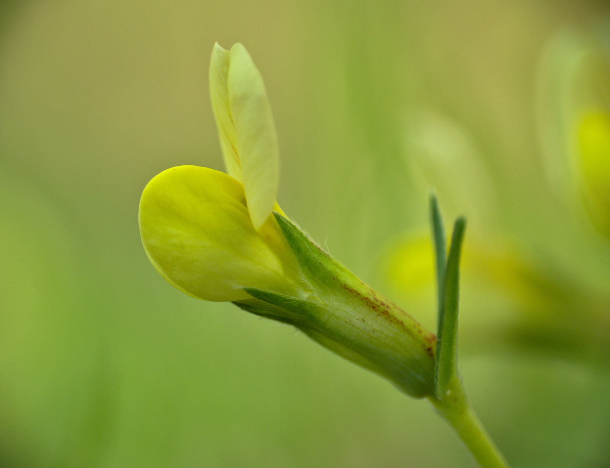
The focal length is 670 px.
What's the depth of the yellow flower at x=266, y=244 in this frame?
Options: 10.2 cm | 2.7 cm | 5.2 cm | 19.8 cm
5.2 cm

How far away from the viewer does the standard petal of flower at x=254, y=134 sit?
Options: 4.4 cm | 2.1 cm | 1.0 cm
4.4 cm

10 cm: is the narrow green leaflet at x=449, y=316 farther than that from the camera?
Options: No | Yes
No

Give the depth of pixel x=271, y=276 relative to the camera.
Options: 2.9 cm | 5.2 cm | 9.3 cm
5.2 cm

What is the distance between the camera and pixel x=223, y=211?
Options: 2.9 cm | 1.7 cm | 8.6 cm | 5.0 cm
5.0 cm

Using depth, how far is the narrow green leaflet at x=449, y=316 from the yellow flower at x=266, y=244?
1.5 cm

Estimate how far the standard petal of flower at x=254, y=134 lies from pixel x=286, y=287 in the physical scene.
1.4 cm

